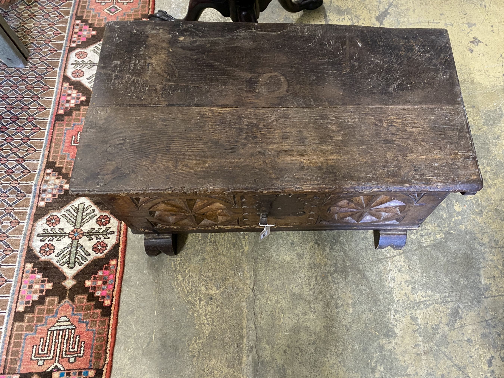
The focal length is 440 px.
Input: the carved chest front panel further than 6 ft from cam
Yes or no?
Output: No
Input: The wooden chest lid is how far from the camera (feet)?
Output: 3.4 ft
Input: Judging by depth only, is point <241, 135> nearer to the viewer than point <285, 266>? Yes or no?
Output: Yes
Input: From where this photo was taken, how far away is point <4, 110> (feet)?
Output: 4.8 ft
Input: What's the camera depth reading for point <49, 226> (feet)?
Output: 4.3 ft
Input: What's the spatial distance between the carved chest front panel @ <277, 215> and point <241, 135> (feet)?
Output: 0.8 ft
